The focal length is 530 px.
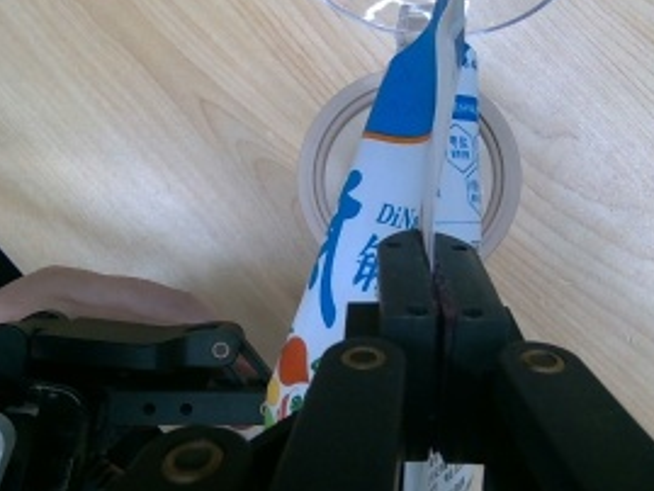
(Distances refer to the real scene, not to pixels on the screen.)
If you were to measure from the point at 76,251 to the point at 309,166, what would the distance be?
0.584 ft

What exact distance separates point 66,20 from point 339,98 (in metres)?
0.206

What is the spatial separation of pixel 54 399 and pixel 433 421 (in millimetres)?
109

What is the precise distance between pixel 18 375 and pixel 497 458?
128 mm

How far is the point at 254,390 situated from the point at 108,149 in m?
0.201

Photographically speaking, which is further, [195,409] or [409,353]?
[195,409]

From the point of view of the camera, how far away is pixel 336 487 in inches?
2.03

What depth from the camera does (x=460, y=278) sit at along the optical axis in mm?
90

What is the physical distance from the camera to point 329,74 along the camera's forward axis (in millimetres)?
286

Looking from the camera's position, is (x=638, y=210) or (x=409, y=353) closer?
(x=409, y=353)

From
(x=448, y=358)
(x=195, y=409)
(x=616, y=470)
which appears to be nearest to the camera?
(x=616, y=470)

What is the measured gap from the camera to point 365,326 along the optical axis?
8.8 cm

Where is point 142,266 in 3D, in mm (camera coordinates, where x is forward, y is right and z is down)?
(300, -100, 12)

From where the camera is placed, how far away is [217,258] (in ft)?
0.959

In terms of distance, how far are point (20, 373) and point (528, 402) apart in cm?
13.5

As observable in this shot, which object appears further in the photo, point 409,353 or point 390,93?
point 390,93

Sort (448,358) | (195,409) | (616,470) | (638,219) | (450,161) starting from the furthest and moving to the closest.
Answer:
(638,219)
(195,409)
(450,161)
(448,358)
(616,470)

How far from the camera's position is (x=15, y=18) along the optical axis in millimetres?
318

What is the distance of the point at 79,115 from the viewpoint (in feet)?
1.014

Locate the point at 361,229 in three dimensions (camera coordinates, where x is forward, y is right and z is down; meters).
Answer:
(0.137, 0.009, -0.004)

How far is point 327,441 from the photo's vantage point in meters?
0.058

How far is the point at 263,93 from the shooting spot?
11.48 inches

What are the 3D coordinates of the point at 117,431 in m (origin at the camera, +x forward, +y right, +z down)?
(0.155, -0.059, 0.053)
